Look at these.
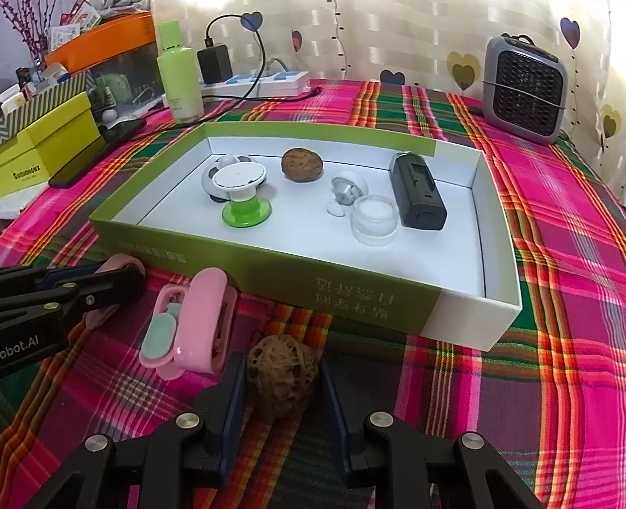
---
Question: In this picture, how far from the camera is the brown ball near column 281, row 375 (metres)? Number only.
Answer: 0.101

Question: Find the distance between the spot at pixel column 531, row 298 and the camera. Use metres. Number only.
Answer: 0.143

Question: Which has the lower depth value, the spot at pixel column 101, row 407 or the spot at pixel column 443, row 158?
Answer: spot at pixel column 101, row 407

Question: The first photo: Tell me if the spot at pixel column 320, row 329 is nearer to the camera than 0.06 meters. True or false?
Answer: false

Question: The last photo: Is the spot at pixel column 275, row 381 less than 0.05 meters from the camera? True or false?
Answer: false

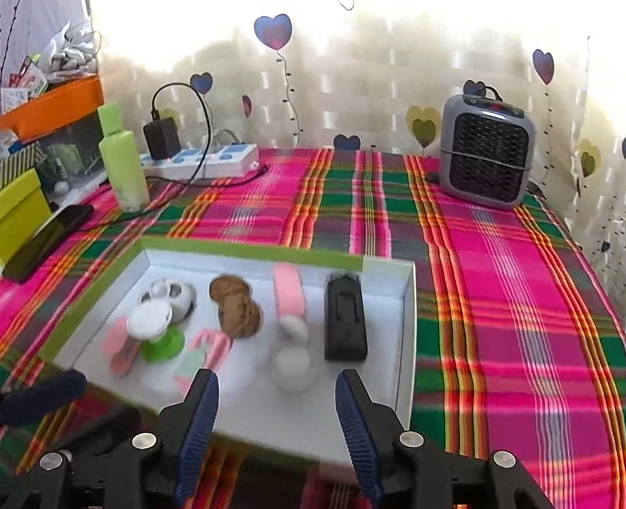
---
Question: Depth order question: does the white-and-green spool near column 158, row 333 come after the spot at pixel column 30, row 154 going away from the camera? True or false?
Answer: false

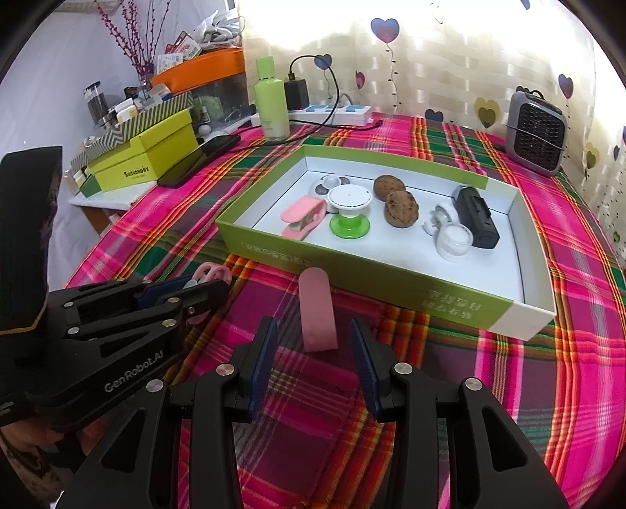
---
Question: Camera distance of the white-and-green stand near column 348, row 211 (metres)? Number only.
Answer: 0.173

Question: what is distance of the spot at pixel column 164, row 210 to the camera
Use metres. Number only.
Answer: 0.269

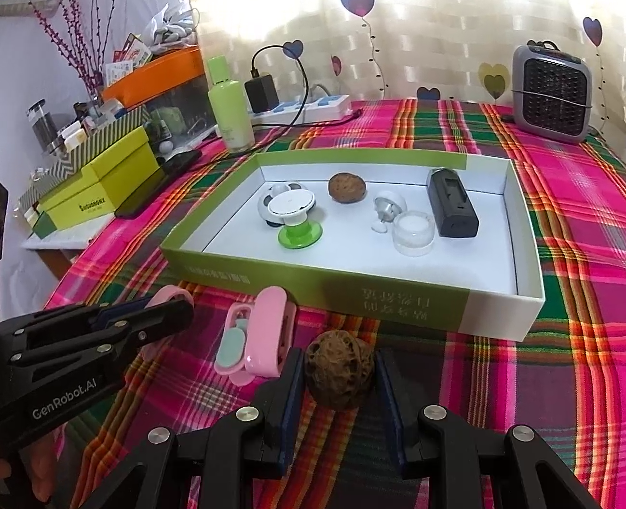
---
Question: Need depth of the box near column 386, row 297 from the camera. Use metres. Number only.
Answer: 0.137

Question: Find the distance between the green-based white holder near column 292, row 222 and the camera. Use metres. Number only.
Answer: 0.202

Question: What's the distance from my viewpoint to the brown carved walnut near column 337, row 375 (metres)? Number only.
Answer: 0.099

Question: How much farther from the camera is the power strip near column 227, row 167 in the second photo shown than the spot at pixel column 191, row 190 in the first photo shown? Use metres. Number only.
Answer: 0.206

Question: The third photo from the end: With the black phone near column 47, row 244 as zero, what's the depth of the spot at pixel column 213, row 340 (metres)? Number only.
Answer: -0.130

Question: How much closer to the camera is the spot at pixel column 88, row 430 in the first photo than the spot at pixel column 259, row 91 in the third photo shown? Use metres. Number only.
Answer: 0.205

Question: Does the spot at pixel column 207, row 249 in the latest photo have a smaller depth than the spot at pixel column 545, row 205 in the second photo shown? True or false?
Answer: true

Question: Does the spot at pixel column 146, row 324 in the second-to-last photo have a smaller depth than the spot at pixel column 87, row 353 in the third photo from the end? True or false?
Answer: true

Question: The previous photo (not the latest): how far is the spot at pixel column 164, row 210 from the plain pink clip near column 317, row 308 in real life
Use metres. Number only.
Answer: 0.259

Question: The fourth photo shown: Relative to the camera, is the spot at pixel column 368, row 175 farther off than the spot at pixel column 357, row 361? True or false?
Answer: true

